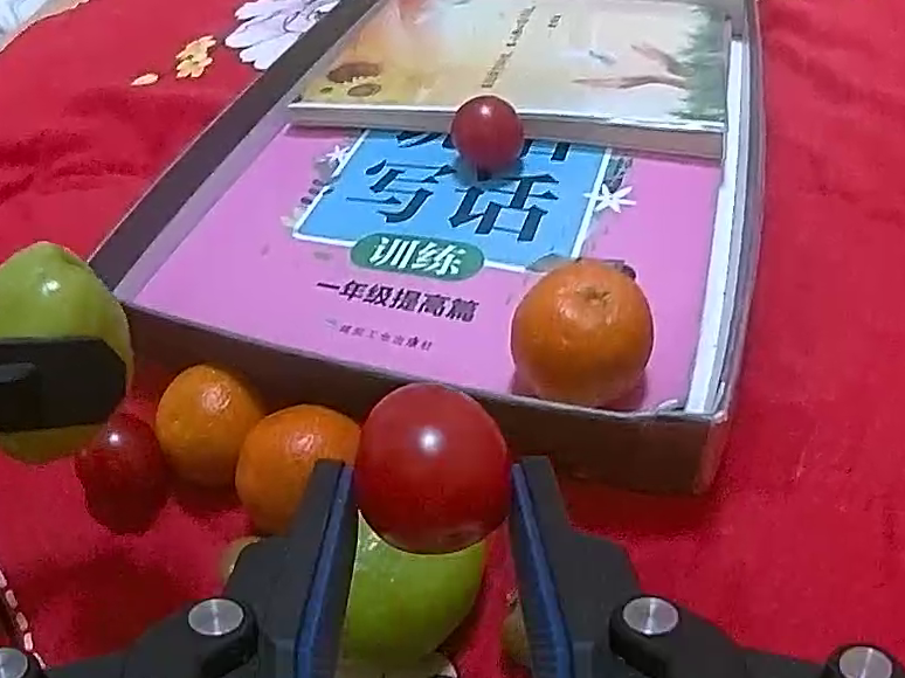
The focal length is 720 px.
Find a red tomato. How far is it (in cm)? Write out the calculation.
Pixel: (434, 455)
Edges: (431, 385), (431, 553)
Size in the image = 553 - 385 = 168 px
Physical size ≈ 2.7 cm
Distance = focal length × physical size / size in the image = 720 × 2.7 / 168 = 11.6 cm
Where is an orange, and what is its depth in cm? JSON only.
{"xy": [291, 438], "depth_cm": 19.2}
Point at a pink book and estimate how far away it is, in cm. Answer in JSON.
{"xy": [363, 249], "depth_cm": 27.4}
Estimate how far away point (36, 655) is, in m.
0.18
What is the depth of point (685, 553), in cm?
17.2
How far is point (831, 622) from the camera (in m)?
0.15
